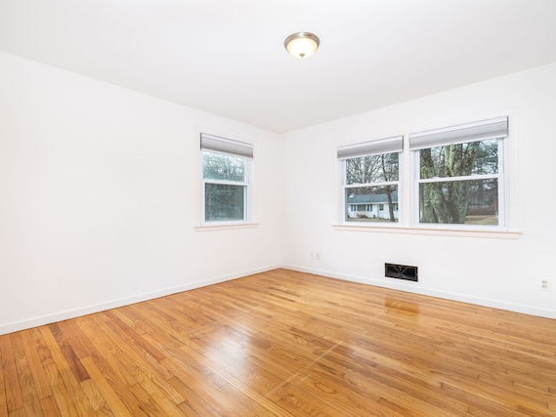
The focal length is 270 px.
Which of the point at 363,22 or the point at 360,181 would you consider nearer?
the point at 363,22

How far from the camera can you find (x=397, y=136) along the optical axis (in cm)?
371

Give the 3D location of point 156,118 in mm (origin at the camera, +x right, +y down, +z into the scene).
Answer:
(-1585, -1177, 3528)

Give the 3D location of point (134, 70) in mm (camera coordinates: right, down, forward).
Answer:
(-1521, -1460, 2860)

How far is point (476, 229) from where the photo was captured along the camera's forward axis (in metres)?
3.12

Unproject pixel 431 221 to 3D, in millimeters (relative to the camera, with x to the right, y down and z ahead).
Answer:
(2081, 175, 3547)

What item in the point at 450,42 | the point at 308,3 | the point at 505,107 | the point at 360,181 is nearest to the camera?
the point at 308,3

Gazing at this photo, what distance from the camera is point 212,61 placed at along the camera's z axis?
2675mm

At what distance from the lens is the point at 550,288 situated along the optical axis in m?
2.67

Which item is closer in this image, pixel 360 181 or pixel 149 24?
pixel 149 24

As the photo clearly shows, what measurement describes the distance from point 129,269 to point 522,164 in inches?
183

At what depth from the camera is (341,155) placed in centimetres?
434

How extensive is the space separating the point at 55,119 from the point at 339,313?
364 cm

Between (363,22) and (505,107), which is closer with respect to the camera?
(363,22)

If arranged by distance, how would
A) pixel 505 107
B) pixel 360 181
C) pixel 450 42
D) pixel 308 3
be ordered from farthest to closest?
pixel 360 181 → pixel 505 107 → pixel 450 42 → pixel 308 3

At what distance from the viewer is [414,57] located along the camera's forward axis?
8.42ft

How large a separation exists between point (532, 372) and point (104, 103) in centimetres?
463

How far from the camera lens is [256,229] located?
15.6 ft

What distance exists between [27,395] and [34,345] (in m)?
0.81

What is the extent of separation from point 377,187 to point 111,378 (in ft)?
12.3

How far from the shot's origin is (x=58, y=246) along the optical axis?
9.22 feet

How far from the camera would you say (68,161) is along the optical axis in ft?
9.47

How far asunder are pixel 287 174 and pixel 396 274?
2.60 meters
